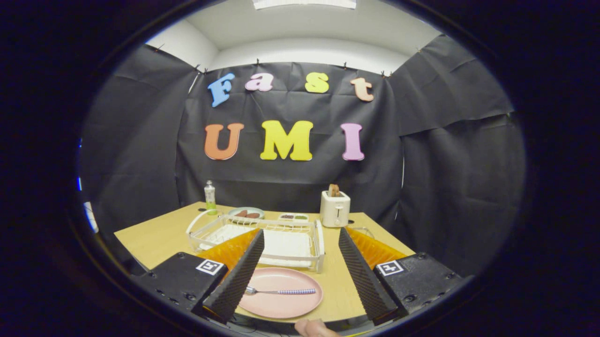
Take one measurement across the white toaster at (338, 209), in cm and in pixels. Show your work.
Physical size ≈ 13.7 cm
Endpoints: (320, 208), (349, 210)
Size in the image = √((349 - 320)² + (210 - 208)²) = 29 px
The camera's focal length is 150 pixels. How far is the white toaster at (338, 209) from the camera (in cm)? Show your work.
Depth = focal length × physical size / size in the image = 150 × 13.7 / 29 = 70.9 cm
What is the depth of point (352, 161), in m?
1.014
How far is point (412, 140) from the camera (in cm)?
87.6
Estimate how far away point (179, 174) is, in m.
0.851
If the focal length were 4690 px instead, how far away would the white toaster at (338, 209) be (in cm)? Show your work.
Depth = focal length × physical size / size in the image = 4690 × 13.7 / 29 = 2215.6 cm
